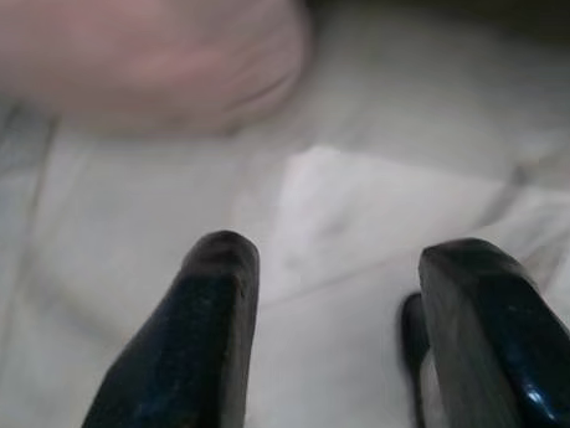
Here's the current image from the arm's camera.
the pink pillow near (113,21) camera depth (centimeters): 38.7
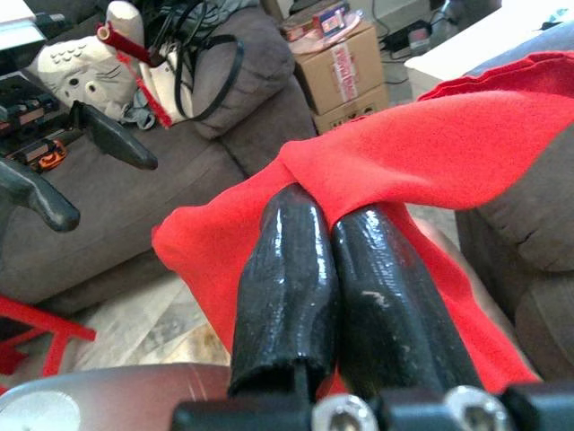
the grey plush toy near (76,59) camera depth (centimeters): 106.6
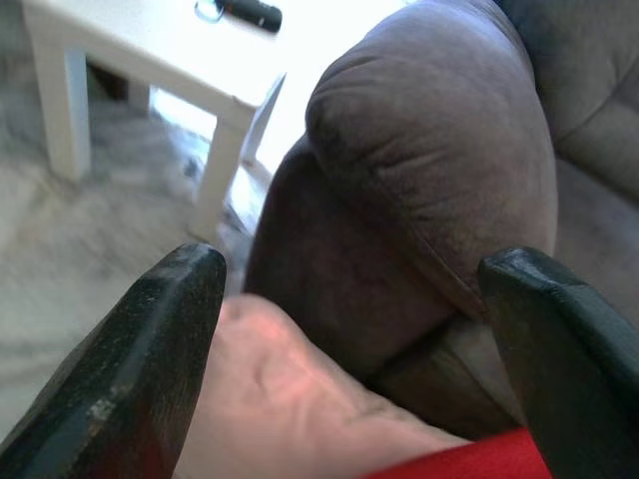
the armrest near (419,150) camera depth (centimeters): 27.3
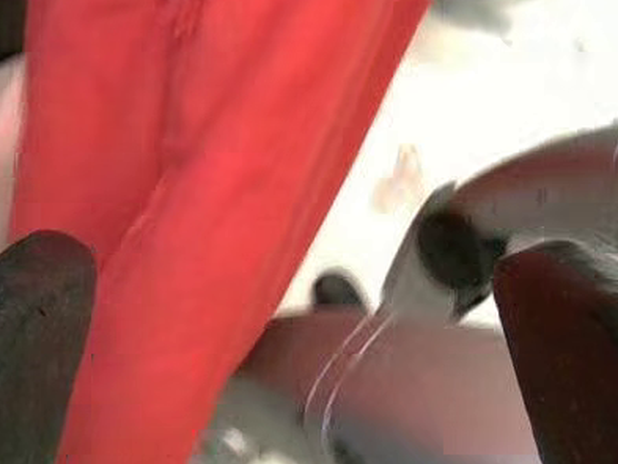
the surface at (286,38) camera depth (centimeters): 12.9
